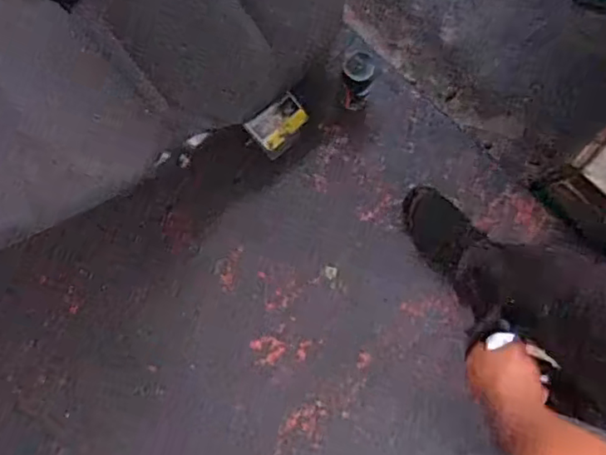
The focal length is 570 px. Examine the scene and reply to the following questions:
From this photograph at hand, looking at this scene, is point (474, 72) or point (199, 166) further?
point (474, 72)

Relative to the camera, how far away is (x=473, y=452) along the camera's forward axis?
1225 mm

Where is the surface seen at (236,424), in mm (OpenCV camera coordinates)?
(-137, 383, 1230)

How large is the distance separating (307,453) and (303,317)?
25.8 centimetres

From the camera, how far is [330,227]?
1.24 meters

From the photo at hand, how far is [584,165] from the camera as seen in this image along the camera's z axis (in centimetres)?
104.5

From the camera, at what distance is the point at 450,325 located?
1230 mm

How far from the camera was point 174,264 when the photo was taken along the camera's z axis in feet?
3.92

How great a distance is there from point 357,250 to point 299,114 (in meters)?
0.31

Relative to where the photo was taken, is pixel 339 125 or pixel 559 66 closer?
pixel 339 125

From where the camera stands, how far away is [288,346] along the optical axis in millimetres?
1232

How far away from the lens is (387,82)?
127.9 cm

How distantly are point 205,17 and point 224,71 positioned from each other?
0.403 ft

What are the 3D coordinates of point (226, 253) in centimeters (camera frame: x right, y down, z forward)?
(-16.1, 4.8, 120.6)

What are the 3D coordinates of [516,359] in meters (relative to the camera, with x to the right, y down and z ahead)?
(0.232, 0.138, 0.673)

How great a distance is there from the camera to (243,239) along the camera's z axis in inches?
47.72

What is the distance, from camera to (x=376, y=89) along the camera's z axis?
1252 millimetres

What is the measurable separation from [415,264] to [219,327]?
0.42m

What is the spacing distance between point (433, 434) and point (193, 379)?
1.600ft

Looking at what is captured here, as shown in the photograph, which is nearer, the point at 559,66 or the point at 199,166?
the point at 199,166

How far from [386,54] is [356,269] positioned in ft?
1.66
